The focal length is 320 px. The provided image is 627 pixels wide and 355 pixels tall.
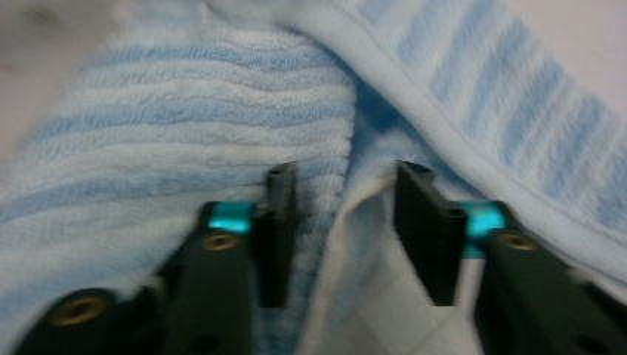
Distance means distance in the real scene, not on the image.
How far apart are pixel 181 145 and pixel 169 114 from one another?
0.69 inches

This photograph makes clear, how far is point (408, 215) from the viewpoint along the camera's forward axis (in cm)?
9.3

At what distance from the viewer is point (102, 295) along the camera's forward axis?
0.189ft

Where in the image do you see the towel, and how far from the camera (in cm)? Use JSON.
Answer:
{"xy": [184, 111], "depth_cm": 13.4}

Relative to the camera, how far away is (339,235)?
10.1 centimetres

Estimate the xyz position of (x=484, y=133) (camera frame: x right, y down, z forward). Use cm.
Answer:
(7.4, -1.9, 13.9)

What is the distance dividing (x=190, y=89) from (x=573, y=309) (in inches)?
5.64

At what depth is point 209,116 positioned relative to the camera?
134mm

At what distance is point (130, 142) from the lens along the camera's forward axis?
12.1cm

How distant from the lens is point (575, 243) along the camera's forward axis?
113 mm

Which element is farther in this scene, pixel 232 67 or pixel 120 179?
pixel 232 67

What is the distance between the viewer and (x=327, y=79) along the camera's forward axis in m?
0.16

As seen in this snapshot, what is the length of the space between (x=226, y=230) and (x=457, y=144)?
10.5cm

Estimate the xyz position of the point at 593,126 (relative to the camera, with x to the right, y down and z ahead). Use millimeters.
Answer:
(111, -20, 126)

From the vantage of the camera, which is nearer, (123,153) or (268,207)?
(268,207)

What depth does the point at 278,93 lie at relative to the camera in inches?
5.83

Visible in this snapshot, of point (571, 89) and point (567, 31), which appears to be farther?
point (567, 31)

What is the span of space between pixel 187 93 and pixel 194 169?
0.04m
